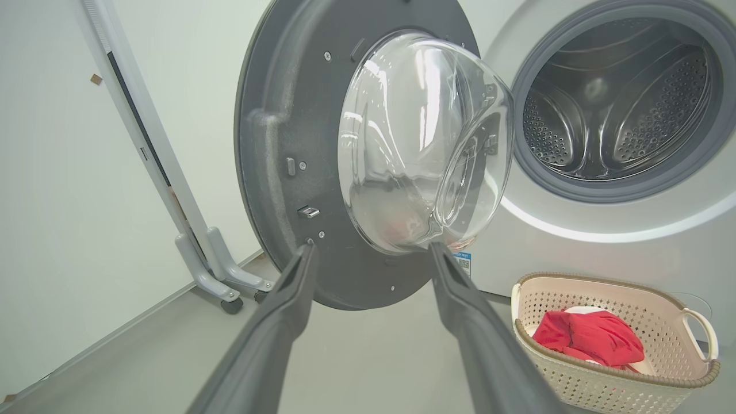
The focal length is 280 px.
**Range to the grey wheeled stand leg seen at column 218, row 270 (inches)? Roughly is fine. Answer in a sentence.**
The estimated depth of the grey wheeled stand leg seen at column 218, row 270 from the camera is 32 in.

**The surface at column 319, row 363 nearer to the lens than the surface at column 321, row 169? (Y/N)**
N

**What distance separates the surface at column 76, row 156 from the camera (inches)? Roughly is fine. Answer in a sentence.**
From where the picture was taken, the surface at column 76, row 156 is about 23 in away.

